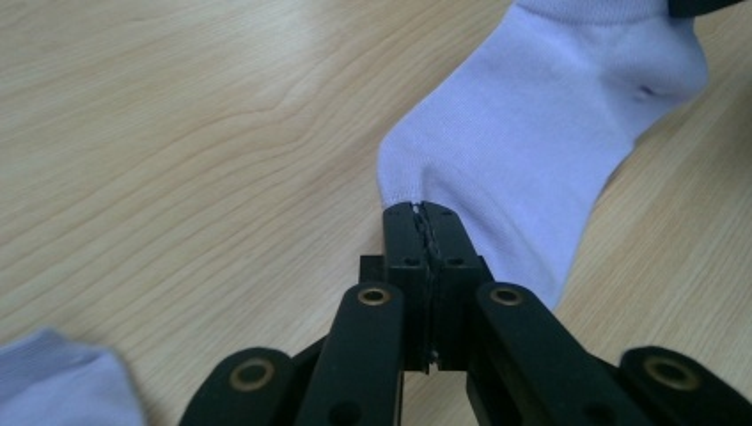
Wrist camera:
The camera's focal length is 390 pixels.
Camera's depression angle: 61 degrees
